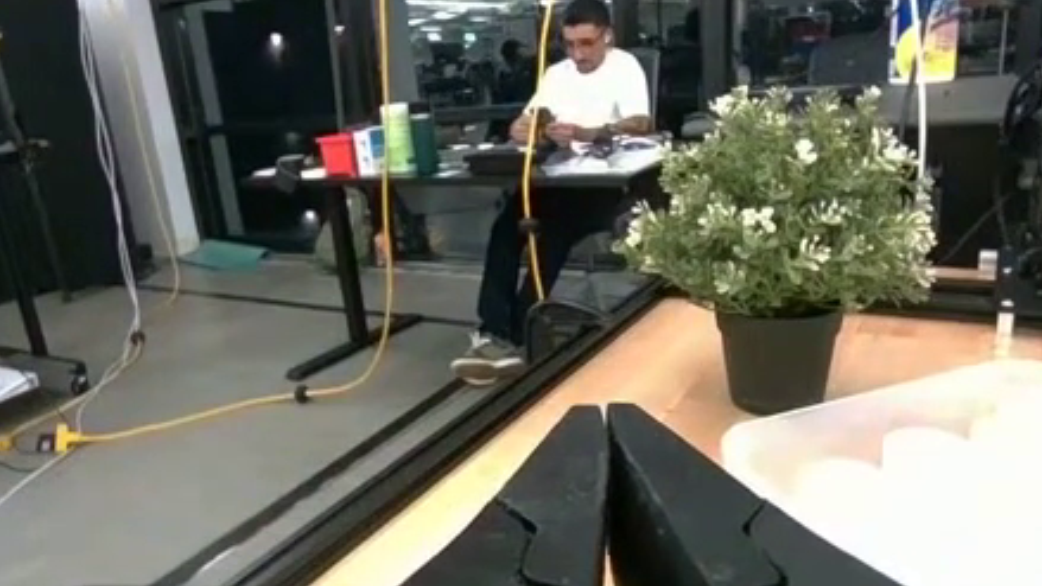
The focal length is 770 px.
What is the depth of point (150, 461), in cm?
230.9
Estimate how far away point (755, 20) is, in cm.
315.6
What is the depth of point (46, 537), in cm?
195.4
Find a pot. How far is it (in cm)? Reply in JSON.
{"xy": [779, 347], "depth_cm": 50.4}
